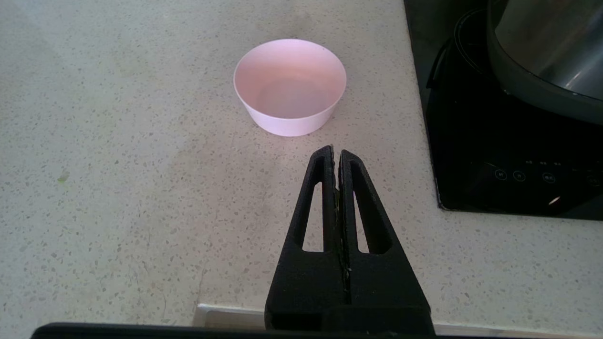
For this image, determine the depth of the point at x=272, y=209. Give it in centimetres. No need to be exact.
31 cm
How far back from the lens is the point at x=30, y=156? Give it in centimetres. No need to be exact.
34 cm
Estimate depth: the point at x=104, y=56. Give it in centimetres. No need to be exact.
43 cm
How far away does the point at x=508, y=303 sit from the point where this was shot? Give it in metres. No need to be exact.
0.27 m
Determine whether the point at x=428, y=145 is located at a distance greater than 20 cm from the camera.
yes
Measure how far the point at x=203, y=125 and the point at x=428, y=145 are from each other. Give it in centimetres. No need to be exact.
26 cm
